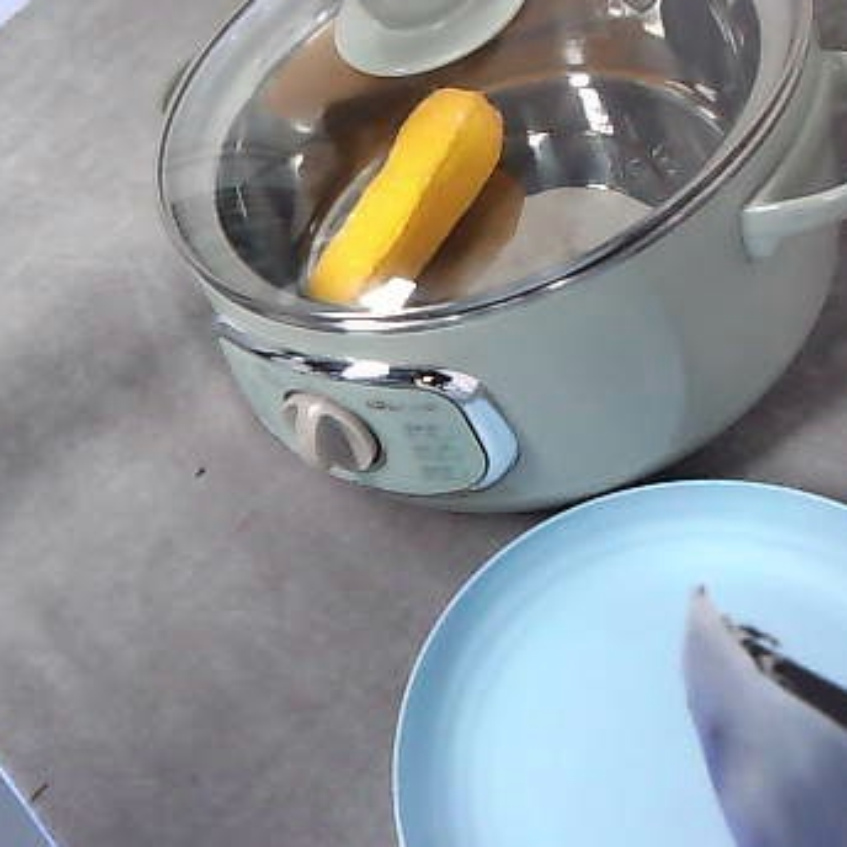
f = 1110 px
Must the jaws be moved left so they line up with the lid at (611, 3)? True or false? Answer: False.
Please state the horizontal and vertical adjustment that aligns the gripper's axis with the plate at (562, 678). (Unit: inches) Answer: The in-plane displacement from the gripper axis to the plate at (562, 678) amounts to 3.6 in to the right and 6.1 in down.
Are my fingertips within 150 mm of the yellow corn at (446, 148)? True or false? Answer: False.
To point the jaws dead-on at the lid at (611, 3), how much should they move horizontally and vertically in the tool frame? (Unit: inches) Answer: To center the lid at (611, 3) on the tool axis, the gripper moves 4.9 in to the right and 2.8 in up.
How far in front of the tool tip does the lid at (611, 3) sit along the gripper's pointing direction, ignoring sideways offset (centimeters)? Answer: Approximately 37.8 cm.
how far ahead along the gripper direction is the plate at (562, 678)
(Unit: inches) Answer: The plate at (562, 678) is 8.7 in ahead.
